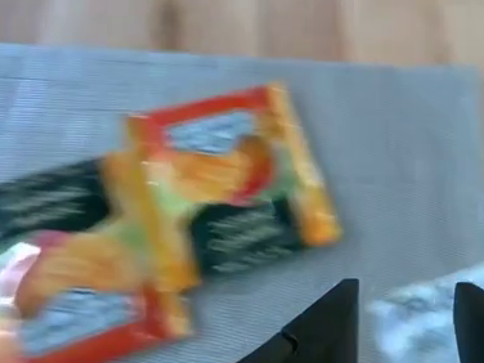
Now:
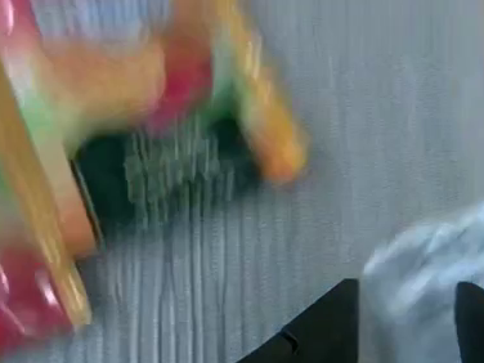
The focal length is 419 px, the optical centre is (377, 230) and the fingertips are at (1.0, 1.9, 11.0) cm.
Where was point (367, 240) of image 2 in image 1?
[380, 291]
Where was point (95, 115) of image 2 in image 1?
[200, 198]
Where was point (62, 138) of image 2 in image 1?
[179, 213]
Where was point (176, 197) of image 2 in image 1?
[251, 254]
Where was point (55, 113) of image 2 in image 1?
[176, 197]
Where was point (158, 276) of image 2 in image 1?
[237, 306]
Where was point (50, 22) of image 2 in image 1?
[177, 140]
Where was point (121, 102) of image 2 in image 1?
[217, 190]
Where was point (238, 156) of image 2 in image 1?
[293, 226]
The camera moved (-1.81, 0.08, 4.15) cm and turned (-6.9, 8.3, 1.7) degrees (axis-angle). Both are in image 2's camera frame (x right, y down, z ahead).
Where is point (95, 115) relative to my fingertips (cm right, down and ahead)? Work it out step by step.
Same point in image 1: (200, 198)
Lens distortion: small
Corrected for the turn = (200, 198) rotated by (6.9, -8.3, -1.7) degrees = (118, 149)
Shift in y = 149 − 115 = 34 px
Pixels from centre = 149 − 230 = -81 px
Depth = (focal length × move down − pixels from centre × move ahead) ÷ shift = (419 × 0.08 − (-81) × 4.15) ÷ 34 = (33.52 − (-336.15)) ÷ 34 = 369.67 ÷ 34 = 10.9 cm
Right of the camera = (x − centre x) × depth ÷ focal length = (95 − 377) × 10.9 ÷ 419 = -7.3 cm
Down from the camera = (y − centre y) × depth ÷ focal length = (115 − 230) × 10.9 ÷ 419 = -3.0 cm
Offset = (right, down, depth) − fingertips = (-7.3, -3.0, 10.9) − (1.0, 1.9, 11.0) = (-8.3, -4.9, -0.1) cm
Between the fingers? no
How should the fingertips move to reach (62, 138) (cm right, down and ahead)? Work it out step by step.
Same point in image 1: (179, 213)
Lens distortion: small, but the shift is too small to rely on once the turn is undone
Depth by eye ≈ 10.1 cm
Right of the camera = (x − centre x) × depth ÷ focal length = (62 − 377) × 10.1 ÷ 419 = -7.6 cm
Down from the camera = (y − centre y) × depth ÷ focal length = (138 − 230) × 10.1 ÷ 419 = -2.2 cm
Offset = (right, down, depth) − fingertips = (-7.6, -2.2, 10.1) − (1.0, 1.9, 11.0) = (-8.6, -4.1, -0.9) cm
Between the fingers? no
